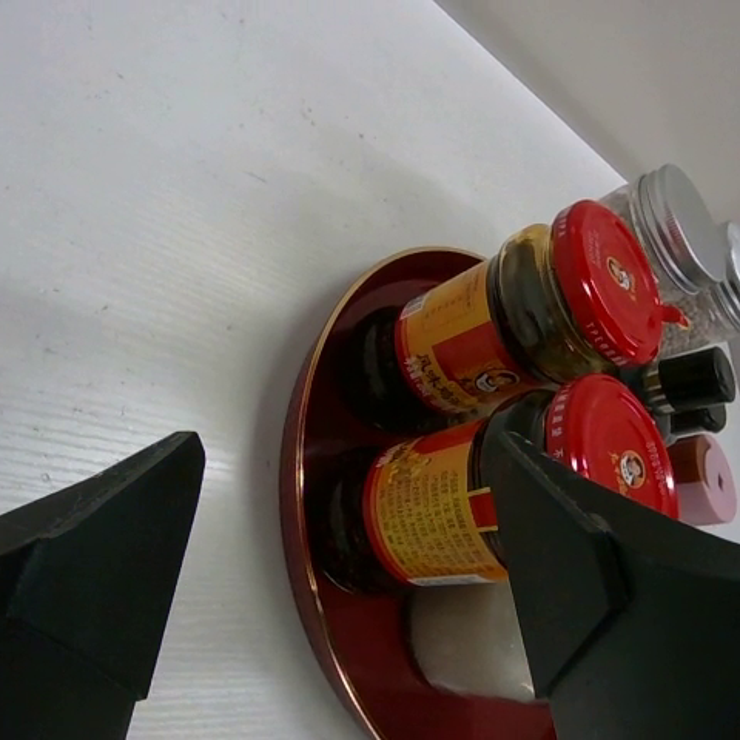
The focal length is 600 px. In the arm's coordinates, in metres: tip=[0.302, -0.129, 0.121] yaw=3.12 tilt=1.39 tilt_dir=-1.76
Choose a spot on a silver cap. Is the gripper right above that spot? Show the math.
Silver cap: at (686, 239)
Going straight down, the gripper lands at: (154, 517)
Error right in the image ~ 0.141 m
Error up in the image ~ 0.108 m
Image right, in the arm's axes = (cos(yaw), sin(yaw)) = (cos(3.12), sin(3.12)) = (-1.000, 0.022)
Image up, in the arm's axes = (-sin(yaw), cos(yaw)) = (-0.022, -1.000)
Move = error right * image right + error up * image up = 0.141 * (-1.000, 0.022) + 0.108 * (-0.022, -1.000) = (-0.143, -0.105) m
Target = tip + move = (0.302, -0.129) + (-0.143, -0.105) = (0.159, -0.234) m
Distance to move = sqrt((-0.143)**2 + (-0.105)**2) = 0.177 m
Lined up (within 0.02 m)? 0.177 >= 0.02, so no
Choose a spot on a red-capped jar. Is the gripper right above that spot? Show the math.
Red-capped jar: at (566, 307)
Going straight down, the gripper lands at: (154, 517)
Error right in the image ~ 0.081 m
Error up in the image ~ 0.062 m
Image right, in the arm's axes = (cos(yaw), sin(yaw)) = (cos(3.12), sin(3.12)) = (-1.000, 0.022)
Image up, in the arm's axes = (-sin(yaw), cos(yaw)) = (-0.022, -1.000)
Move = error right * image right + error up * image up = 0.081 * (-1.000, 0.022) + 0.062 * (-0.022, -1.000) = (-0.082, -0.060) m
Target = tip + move = (0.302, -0.129) + (-0.082, -0.060) = (0.220, -0.189) m
Distance to move = sqrt((-0.082)**2 + (-0.060)**2) = 0.102 m
Lined up (within 0.02 m)? 0.102 >= 0.02, so no
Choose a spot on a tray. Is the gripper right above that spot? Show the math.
Tray: at (358, 632)
Going straight down, the gripper lands at: (154, 517)
Error right in the image ~ 0.098 m
Error up in the image ~ -0.037 m
Image right, in the arm's axes = (cos(yaw), sin(yaw)) = (cos(3.12), sin(3.12)) = (-1.000, 0.022)
Image up, in the arm's axes = (-sin(yaw), cos(yaw)) = (-0.022, -1.000)
Move = error right * image right + error up * image up = 0.098 * (-1.000, 0.022) + (-0.037) * (-0.022, -1.000) = (-0.097, 0.039) m
Target = tip + move = (0.302, -0.129) + (-0.097, 0.039) = (0.205, -0.090) m
Distance to move = sqrt((-0.097)**2 + 0.039**2) = 0.105 m
Lined up (within 0.02 m)? 0.105 >= 0.02, so no
